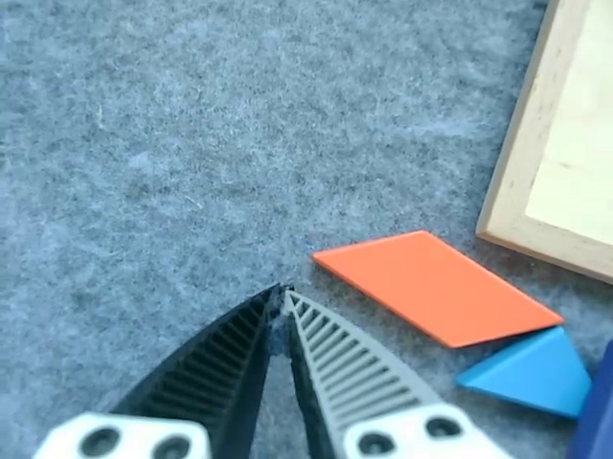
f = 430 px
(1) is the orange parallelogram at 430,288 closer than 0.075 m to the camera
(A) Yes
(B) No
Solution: B
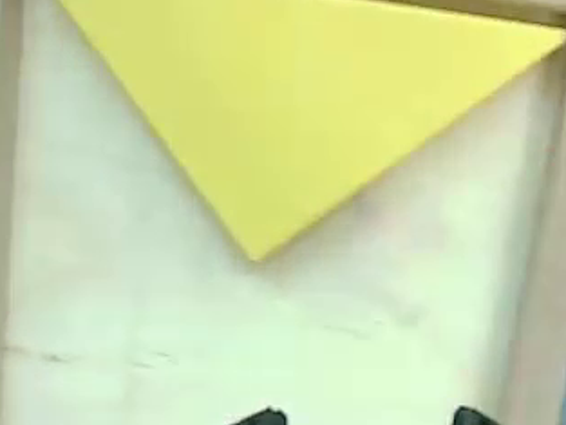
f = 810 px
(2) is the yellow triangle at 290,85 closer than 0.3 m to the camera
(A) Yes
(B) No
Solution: A
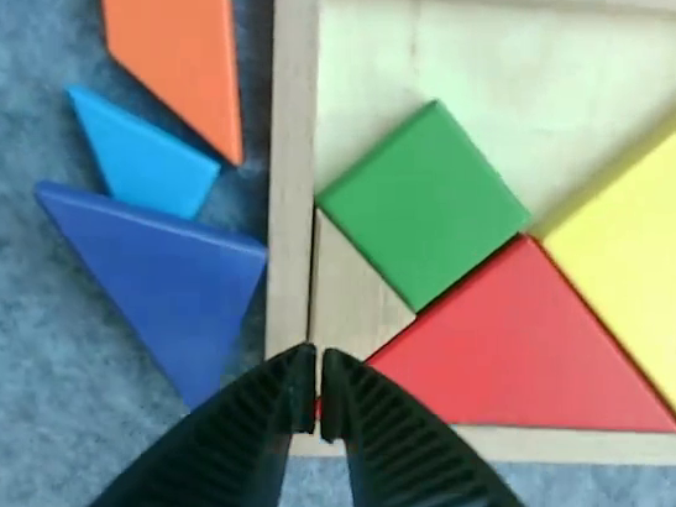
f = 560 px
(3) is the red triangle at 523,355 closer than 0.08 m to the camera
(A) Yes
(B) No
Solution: B
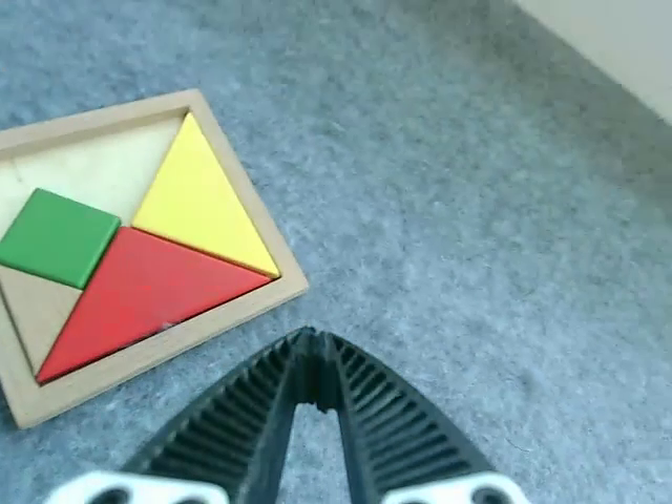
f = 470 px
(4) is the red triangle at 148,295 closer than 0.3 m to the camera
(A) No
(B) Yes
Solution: B
